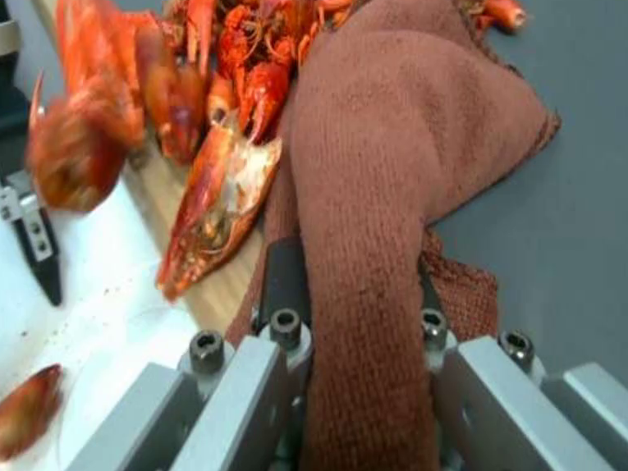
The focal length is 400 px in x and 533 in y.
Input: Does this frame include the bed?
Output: No.
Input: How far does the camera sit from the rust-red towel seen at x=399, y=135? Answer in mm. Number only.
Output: 112
